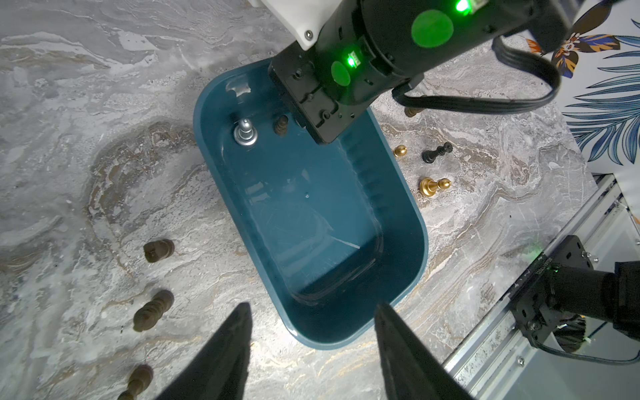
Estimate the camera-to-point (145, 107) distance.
0.226 meters
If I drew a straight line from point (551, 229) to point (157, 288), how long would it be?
0.578 meters
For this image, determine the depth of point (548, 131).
0.419 meters
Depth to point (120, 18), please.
0.231 meters
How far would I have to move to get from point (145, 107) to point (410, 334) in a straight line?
0.282 meters
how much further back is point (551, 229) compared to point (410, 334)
0.307 meters
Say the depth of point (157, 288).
0.209 meters
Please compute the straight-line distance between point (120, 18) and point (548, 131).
0.671 meters
